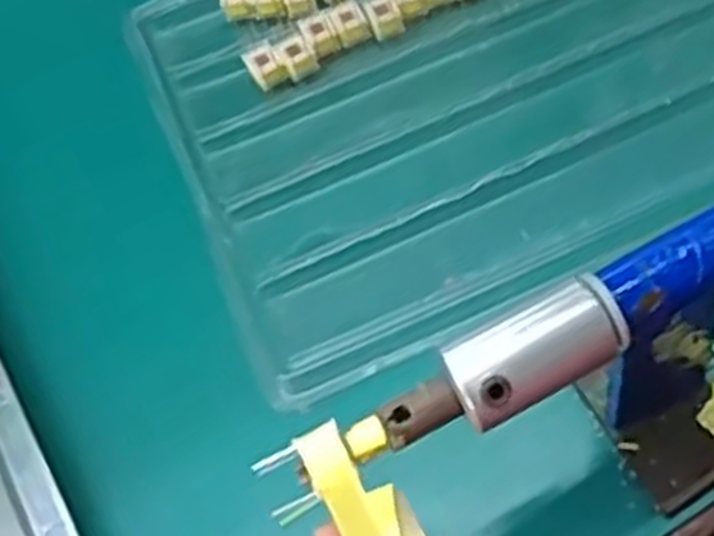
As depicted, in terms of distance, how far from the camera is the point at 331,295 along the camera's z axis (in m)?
0.404

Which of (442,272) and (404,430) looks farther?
(442,272)

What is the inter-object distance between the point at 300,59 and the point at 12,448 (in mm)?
189

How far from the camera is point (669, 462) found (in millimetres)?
357

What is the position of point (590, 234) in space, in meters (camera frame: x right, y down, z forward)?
(0.094, -0.014, 0.404)

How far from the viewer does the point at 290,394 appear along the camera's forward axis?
39.0cm

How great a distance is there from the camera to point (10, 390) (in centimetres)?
38.9

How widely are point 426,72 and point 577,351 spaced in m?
0.216

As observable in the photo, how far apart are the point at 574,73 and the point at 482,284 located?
0.105 meters

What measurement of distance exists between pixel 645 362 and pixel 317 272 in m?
0.131

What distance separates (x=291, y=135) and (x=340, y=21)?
0.056m

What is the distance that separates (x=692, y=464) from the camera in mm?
356

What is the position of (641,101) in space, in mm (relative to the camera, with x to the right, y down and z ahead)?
(122, -71, 420)

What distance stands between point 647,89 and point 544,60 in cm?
4.7

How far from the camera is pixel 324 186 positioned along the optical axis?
43.0 cm

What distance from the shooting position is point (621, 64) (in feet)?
1.404

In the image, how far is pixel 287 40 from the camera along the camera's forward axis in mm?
445

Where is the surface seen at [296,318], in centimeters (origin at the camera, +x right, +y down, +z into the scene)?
(-2.2, 1.8, 40.2)

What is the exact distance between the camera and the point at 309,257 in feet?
1.349
